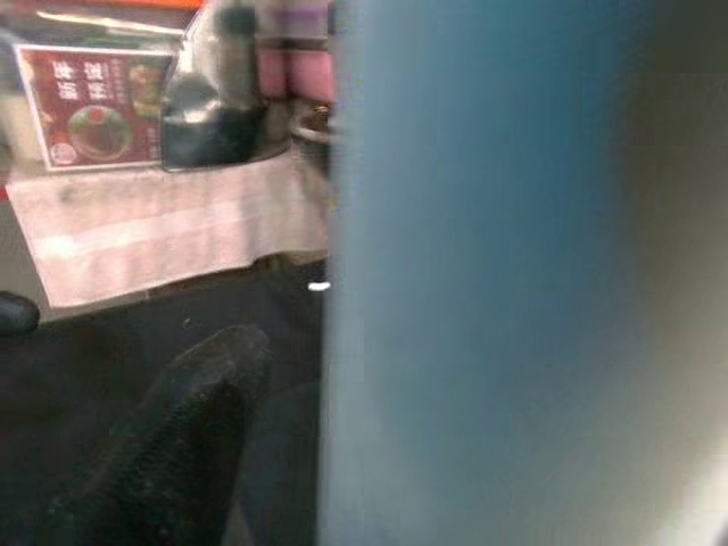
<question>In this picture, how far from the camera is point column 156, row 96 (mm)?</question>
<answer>approximately 631 millimetres</answer>
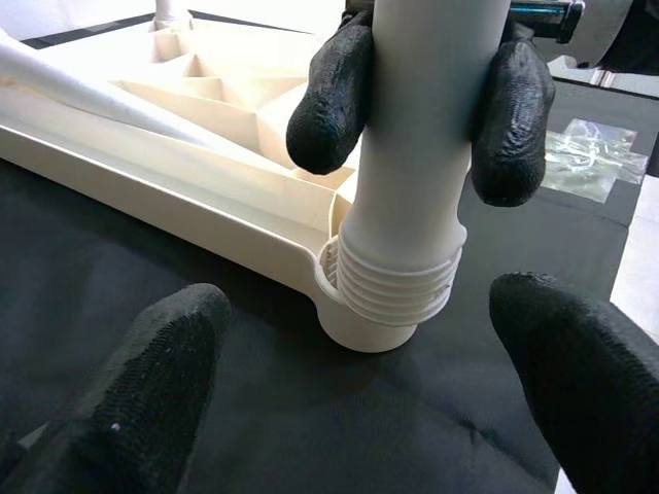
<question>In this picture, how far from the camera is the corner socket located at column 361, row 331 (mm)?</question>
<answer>approximately 196 millimetres</answer>
